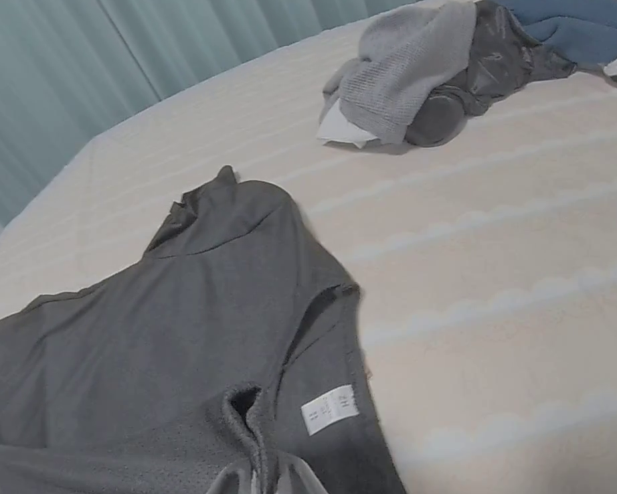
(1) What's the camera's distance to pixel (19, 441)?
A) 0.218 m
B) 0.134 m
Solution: A
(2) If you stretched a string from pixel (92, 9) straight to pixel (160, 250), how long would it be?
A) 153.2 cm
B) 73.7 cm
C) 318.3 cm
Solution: A
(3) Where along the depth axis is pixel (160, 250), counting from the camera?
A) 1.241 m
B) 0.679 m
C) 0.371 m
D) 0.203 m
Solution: C
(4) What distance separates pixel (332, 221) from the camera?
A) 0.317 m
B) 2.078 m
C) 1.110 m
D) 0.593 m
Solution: A
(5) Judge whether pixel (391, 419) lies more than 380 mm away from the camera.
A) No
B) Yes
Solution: A
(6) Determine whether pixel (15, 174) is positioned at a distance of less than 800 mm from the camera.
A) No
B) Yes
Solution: A
